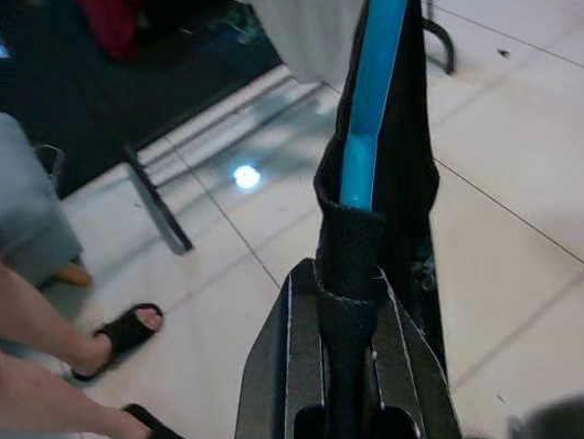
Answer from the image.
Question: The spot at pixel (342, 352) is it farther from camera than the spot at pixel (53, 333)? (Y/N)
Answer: N

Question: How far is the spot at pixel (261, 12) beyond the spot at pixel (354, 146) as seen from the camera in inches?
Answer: 40.3

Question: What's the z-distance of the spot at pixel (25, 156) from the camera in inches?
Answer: 43.2

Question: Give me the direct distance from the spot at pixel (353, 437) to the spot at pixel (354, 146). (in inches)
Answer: 2.0

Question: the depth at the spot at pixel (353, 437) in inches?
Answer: 3.0

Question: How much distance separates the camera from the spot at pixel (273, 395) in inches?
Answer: 2.7

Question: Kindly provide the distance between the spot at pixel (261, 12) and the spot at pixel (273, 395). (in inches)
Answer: 46.2

